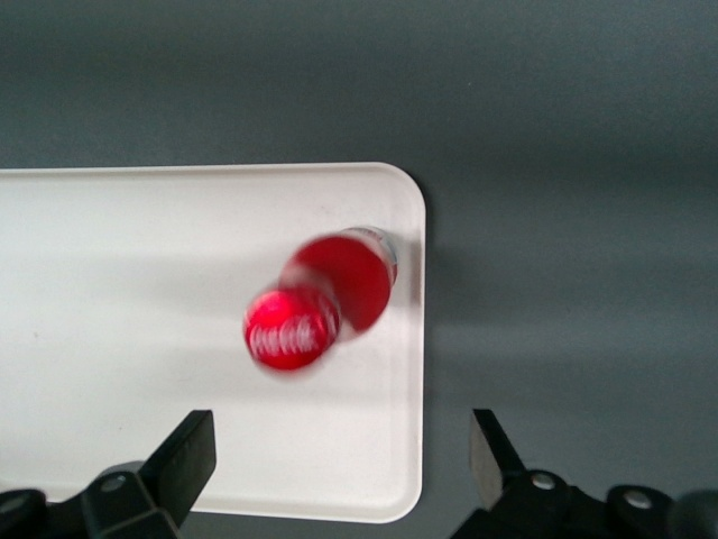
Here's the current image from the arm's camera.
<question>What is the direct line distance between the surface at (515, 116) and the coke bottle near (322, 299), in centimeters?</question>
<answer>I'd say 22.0 cm.</answer>
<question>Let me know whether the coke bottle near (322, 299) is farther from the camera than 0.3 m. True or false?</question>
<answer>false</answer>
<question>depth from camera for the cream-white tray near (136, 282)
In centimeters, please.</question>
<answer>Depth: 32.5 cm.</answer>
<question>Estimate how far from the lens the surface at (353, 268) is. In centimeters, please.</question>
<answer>The depth is 18.0 cm.</answer>
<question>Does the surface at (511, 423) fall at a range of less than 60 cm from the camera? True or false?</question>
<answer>true</answer>
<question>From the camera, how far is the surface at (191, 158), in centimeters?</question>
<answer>31.0 cm or so.</answer>
